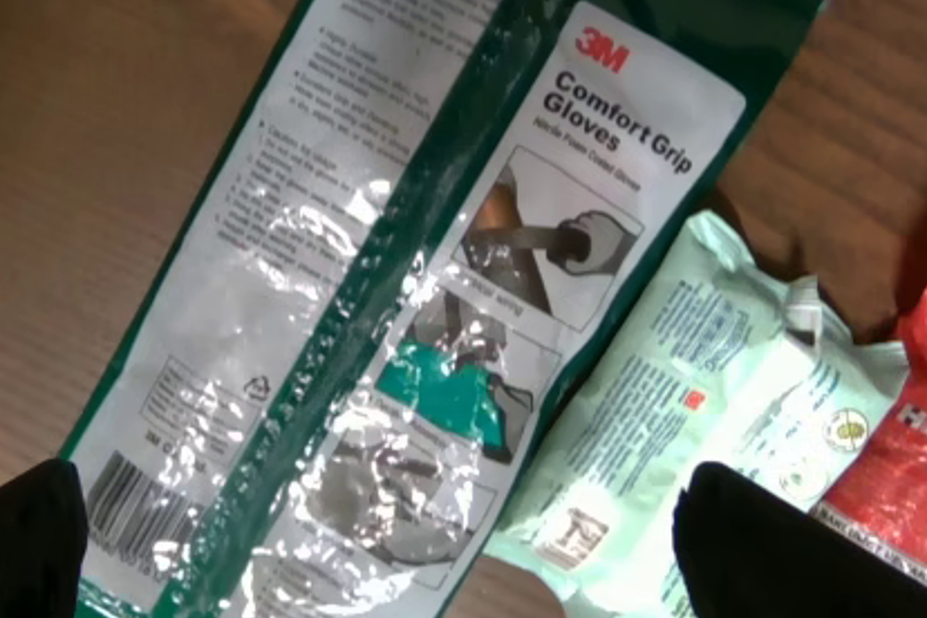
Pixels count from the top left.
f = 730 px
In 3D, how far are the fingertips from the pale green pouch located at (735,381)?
6.3in
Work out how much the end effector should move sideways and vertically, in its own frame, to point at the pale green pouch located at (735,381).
4.2in to the right and 2.3in down
